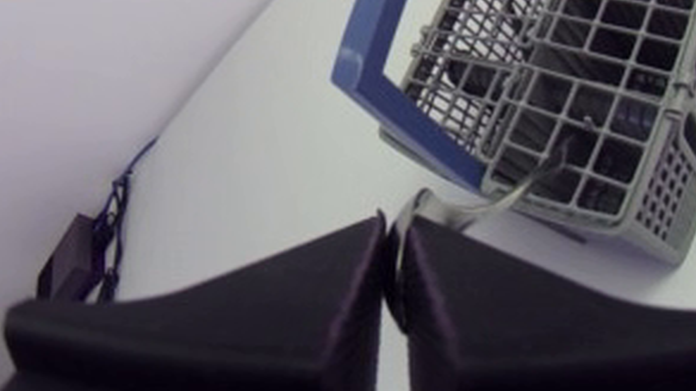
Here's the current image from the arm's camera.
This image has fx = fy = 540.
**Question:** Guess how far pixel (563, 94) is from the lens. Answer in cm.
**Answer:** 22.1 cm, roughly.

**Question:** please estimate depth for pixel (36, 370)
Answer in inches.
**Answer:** It's about 1.8 in away.

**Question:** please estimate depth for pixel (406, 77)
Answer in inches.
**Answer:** I'd say 11.1 in.

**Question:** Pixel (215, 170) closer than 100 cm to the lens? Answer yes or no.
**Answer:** yes

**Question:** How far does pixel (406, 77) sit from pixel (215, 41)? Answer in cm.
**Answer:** That's roughly 53.0 cm.

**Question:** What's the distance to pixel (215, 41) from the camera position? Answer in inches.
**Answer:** The camera is 29.0 in from pixel (215, 41).

